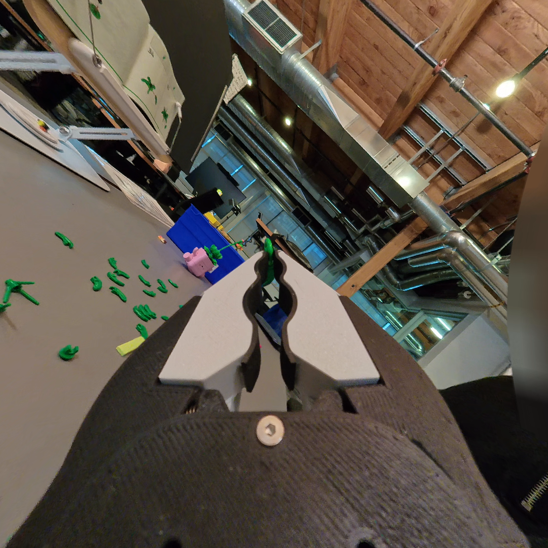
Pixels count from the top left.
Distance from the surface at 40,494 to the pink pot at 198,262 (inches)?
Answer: 17.3
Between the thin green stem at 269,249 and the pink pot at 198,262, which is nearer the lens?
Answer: thin green stem
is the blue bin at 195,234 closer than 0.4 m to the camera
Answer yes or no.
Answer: No.
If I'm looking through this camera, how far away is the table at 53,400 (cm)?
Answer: 11.5
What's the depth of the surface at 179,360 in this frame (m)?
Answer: 0.069
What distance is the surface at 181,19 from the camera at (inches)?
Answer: 14.6
